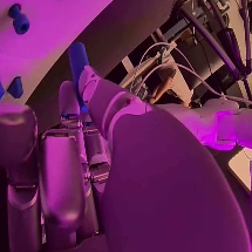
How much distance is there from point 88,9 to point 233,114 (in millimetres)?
386

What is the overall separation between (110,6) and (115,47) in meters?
0.202

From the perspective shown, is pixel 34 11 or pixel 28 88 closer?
pixel 34 11

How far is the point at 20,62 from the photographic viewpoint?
0.546 ft

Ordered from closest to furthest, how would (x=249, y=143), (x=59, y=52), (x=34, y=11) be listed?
(x=34, y=11)
(x=59, y=52)
(x=249, y=143)

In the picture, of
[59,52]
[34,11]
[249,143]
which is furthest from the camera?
[249,143]

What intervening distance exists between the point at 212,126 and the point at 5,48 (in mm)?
414

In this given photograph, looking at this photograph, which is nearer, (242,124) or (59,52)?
(59,52)

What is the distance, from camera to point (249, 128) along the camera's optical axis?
324mm

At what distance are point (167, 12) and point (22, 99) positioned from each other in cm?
47.4

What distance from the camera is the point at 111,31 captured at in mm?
323

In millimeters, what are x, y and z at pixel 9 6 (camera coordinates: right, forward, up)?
(-95, 97, 81)

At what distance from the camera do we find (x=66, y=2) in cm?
15.1

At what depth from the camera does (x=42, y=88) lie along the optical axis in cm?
29.4

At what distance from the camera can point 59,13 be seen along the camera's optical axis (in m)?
0.155

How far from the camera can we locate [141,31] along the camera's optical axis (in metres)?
0.468

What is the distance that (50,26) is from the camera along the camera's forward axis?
162 millimetres

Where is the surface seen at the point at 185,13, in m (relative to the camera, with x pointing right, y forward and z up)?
(0.224, 0.519, 0.344)

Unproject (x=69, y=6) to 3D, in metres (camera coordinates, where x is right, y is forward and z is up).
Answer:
(-0.066, 0.161, 0.114)

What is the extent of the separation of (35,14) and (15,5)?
0.096 ft

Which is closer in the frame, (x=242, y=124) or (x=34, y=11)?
(x=34, y=11)

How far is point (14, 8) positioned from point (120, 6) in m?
0.199

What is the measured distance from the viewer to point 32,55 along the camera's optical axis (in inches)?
6.97
